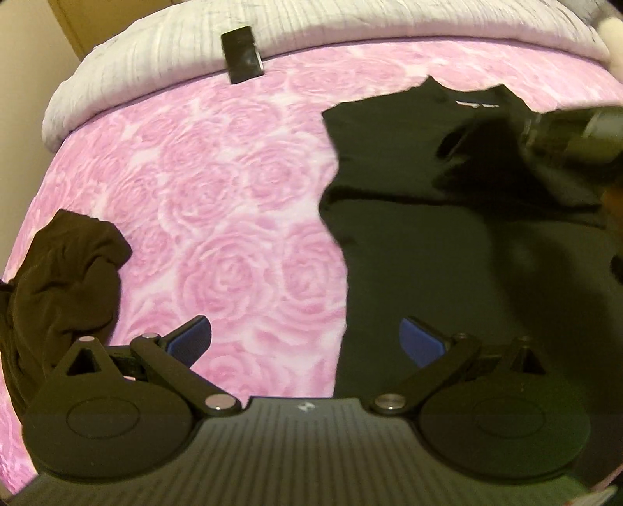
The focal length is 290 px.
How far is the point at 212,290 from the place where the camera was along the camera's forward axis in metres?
0.305

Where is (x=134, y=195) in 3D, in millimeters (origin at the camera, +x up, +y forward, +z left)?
(92, 411, 285)

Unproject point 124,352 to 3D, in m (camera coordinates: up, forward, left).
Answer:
(-0.034, 0.081, 0.063)

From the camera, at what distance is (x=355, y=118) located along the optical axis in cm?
39.7

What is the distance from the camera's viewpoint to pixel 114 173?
0.453 metres

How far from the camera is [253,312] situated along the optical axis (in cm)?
28.7

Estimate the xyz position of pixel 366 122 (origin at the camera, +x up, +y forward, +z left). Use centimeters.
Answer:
(18.7, 39.1, -8.3)

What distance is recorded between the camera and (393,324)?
251mm

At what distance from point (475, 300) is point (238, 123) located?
435 millimetres

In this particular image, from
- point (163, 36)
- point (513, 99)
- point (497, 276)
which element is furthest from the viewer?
point (163, 36)

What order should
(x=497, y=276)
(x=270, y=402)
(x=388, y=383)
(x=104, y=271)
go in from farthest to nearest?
(x=104, y=271)
(x=497, y=276)
(x=388, y=383)
(x=270, y=402)

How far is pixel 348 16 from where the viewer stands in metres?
0.501

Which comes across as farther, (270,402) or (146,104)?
(146,104)

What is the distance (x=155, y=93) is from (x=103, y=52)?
1.072ft

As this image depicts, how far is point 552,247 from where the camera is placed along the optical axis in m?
0.261

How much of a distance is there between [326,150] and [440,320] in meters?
0.264

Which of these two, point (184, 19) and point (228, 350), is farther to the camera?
point (184, 19)

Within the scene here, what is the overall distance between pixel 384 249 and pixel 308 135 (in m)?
0.219

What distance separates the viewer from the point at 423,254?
0.931 feet

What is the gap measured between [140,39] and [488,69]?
847 mm

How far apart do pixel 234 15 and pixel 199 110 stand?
0.304 metres

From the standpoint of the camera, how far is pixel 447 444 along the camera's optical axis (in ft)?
0.145

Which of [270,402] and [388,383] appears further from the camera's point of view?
[388,383]
